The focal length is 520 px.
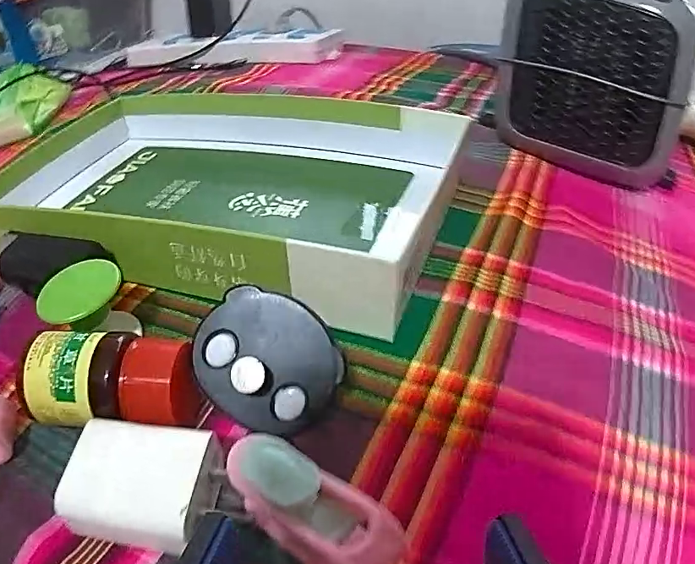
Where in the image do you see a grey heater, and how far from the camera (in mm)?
(599, 80), 257 mm

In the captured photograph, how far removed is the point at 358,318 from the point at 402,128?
146 mm

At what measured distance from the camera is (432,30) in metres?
0.651

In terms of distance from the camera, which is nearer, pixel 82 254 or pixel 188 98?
pixel 82 254

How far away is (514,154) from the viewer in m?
0.313

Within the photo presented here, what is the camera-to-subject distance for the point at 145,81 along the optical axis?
508 mm

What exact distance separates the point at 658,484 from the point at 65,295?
20.8cm

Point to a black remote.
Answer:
[265,368]

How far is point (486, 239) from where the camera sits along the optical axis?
235 millimetres

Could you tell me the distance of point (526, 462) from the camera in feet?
0.465

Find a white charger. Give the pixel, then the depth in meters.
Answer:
[134,486], 0.116 meters

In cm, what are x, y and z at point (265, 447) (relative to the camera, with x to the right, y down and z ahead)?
(-2.1, 4.1, 12.4)

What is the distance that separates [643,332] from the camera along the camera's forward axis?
7.35 inches

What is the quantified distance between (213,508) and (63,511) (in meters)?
0.042

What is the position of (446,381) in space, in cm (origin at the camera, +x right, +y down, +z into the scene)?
(3.2, 3.2, 16.7)

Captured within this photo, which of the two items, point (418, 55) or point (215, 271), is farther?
point (418, 55)

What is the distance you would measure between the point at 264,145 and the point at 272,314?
19.6 cm

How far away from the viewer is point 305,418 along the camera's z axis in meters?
0.149

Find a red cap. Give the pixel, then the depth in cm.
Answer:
[160, 381], 13.7 cm

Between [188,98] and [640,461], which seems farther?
[188,98]

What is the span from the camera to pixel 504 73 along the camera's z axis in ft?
0.962
